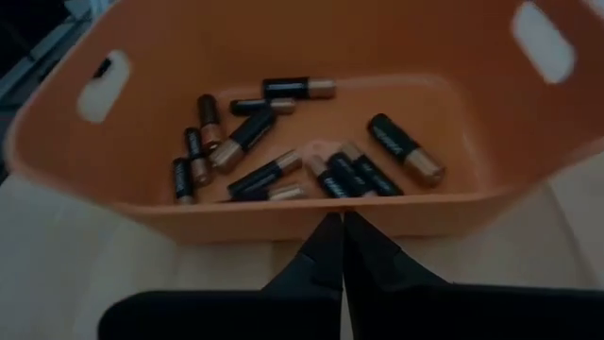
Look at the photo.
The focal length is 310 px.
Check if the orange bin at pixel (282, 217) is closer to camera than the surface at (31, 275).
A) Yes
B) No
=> A)
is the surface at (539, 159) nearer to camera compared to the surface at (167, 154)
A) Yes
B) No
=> A)
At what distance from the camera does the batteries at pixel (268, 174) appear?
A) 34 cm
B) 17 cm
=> B)
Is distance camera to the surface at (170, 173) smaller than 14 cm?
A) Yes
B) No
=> B)
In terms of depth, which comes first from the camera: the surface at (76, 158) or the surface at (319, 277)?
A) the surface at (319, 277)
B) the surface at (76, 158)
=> A)
